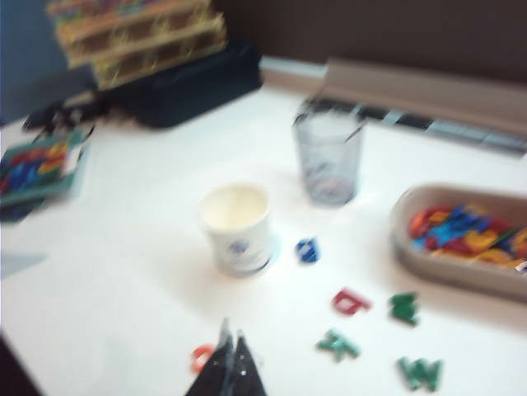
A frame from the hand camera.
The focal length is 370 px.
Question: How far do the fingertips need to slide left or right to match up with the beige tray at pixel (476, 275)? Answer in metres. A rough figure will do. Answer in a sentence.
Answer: To be in line with the beige tray at pixel (476, 275), the fingertips should slide 0.19 m to the right.

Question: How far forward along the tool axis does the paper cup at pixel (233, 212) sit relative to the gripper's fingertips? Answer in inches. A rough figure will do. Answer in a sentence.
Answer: Moving straight along its axis, the tool tip reaches the level of the paper cup at pixel (233, 212) after 11 in.

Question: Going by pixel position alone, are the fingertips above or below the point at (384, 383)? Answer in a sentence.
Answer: In the shot, the fingertips are above the point at (384, 383).

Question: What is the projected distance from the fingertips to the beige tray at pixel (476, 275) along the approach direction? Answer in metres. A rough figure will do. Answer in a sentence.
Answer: Looking down the gripper's axis, the fingertips are behind the beige tray at pixel (476, 275) by 0.18 m.

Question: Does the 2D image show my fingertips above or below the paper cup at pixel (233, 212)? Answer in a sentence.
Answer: In the 2D image, the fingertips are below the paper cup at pixel (233, 212).

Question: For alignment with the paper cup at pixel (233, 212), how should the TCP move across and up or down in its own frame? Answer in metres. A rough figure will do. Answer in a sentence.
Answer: To center the paper cup at pixel (233, 212) on the tool axis, the gripper moves 0.03 m to the left and 0.14 m down.

